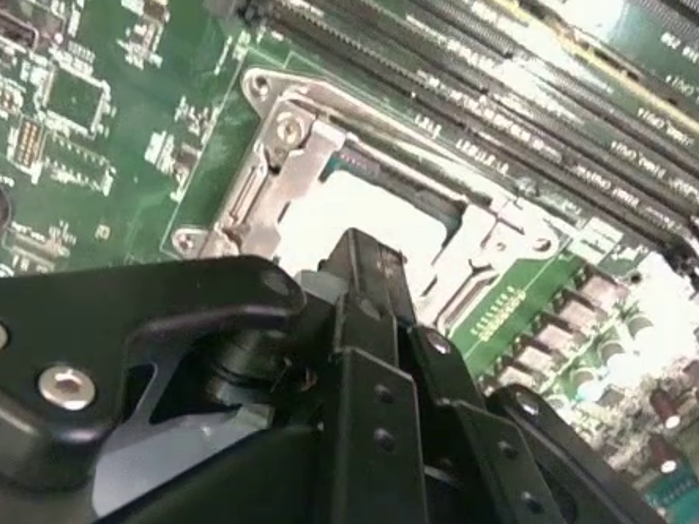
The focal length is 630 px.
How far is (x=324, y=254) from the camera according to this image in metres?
0.191

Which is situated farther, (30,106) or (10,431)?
(30,106)

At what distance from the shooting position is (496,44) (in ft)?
0.536

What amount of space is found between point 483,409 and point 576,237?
0.330 feet

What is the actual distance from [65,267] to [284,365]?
0.435ft

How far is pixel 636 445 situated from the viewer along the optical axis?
0.233m

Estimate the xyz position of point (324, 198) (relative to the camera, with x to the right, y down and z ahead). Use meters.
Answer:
(-0.007, -0.018, 0.182)

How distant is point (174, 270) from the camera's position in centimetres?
9.9

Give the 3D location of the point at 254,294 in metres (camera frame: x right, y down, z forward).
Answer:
(-0.016, 0.006, 0.105)

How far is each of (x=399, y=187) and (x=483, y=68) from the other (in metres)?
0.038

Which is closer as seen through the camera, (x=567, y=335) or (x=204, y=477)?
(x=204, y=477)

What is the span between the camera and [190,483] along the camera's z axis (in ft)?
0.229

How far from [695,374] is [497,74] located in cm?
12.6

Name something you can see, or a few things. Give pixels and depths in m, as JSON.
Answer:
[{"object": "cpu", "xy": [390, 175], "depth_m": 0.180}]

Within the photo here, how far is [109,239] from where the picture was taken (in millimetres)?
203

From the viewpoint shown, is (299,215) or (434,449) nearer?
(434,449)

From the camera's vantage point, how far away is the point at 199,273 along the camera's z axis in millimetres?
102

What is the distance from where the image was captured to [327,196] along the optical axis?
182mm
